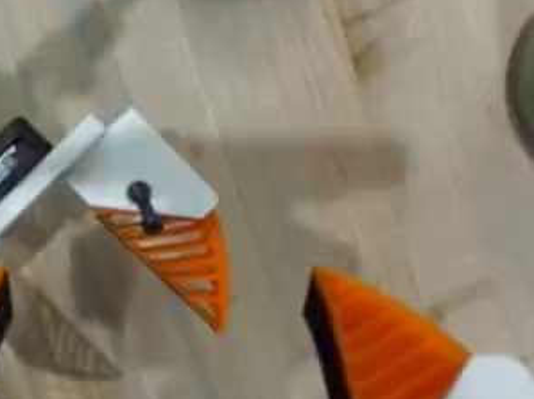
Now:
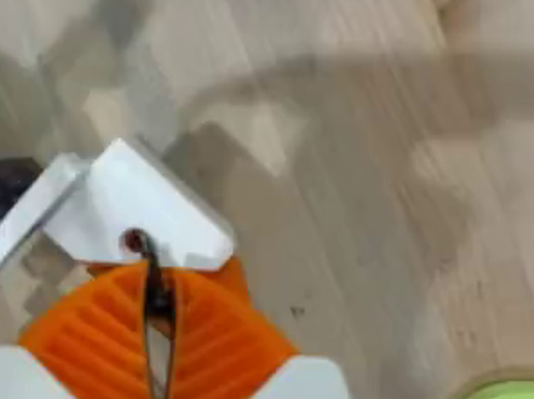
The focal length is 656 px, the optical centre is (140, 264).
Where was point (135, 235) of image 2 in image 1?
[139, 187]
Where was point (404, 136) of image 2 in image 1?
[323, 155]
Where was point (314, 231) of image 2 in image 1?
[247, 230]
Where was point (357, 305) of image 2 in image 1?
[280, 295]
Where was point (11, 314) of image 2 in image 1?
out of view
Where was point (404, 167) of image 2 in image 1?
[322, 180]
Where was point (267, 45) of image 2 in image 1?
[218, 71]
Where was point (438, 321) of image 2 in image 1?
hidden
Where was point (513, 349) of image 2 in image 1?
hidden
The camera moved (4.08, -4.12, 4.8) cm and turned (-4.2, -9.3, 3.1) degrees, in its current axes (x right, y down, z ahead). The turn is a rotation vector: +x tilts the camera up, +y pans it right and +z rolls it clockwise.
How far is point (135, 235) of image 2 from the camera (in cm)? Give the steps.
Match in image 1: (139, 187)
Lens distortion: small
Corrected for the turn = (139, 187) rotated by (4.2, 9.3, -3.1) degrees = (241, 134)
Shift in x = 241 − 135 = 106 px
Pixels from centre = 241 − 140 = 101 px
Depth = (focal length × move right − pixels from centre × move ahead) / shift = (656 × 4.08 − 101 × 4.8) / 106 = (2676.48 − 484.8) / 106 = 2191.68 / 106 = 20.7 cm
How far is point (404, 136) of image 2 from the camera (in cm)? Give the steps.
Match in image 1: (323, 155)
Lens distortion: small
Corrected for the turn = (323, 155) rotated by (4.2, 9.3, -3.1) degrees = (440, 83)
Shift in y = 83 − 136 = -53 px
Pixels from centre = 83 − 264 = -181 px
Depth = (focal length × move down − pixels from centre × move ahead) / shift = (656 × (-4.12) − (-181) × 4.8) / (-53) = (-2702.72 − (-868.8)) / (-53) = -1833.92 / (-53) = 34.6 cm
